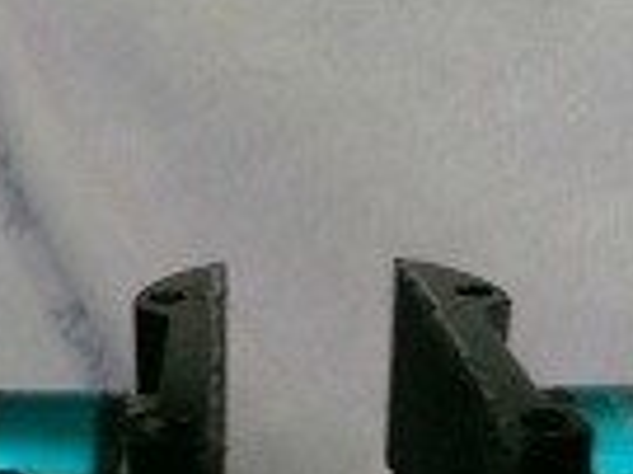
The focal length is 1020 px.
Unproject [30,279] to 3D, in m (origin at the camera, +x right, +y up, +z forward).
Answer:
(-0.059, -0.009, 0.206)

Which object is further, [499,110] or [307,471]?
[499,110]

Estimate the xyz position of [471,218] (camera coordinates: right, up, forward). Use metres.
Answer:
(0.030, 0.003, 0.205)

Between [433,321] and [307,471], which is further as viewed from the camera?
[307,471]

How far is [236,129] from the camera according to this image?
229 mm

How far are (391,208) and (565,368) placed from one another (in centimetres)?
4.9

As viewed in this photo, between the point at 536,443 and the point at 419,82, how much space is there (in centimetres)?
16.3

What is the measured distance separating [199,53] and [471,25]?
0.064 m

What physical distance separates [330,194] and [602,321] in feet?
0.195

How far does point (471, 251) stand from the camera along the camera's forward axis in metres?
0.200

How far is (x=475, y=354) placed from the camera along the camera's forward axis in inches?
3.54

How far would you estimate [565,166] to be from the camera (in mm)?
212

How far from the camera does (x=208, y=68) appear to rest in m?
0.243

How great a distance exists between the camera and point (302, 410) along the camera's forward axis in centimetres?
17.6

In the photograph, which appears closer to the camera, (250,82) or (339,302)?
(339,302)

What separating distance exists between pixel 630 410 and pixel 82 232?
14.9 centimetres

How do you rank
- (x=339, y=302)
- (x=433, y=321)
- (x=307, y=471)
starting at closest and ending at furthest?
1. (x=433, y=321)
2. (x=307, y=471)
3. (x=339, y=302)

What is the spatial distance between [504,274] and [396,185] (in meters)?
0.031

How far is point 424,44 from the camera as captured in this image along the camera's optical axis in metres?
0.241

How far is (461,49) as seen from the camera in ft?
0.783

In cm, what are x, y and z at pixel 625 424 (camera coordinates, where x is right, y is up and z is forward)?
(2.4, -1.5, 8.3)

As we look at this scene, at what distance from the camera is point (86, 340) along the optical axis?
195 millimetres

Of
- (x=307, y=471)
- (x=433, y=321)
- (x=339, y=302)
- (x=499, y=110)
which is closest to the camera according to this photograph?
(x=433, y=321)
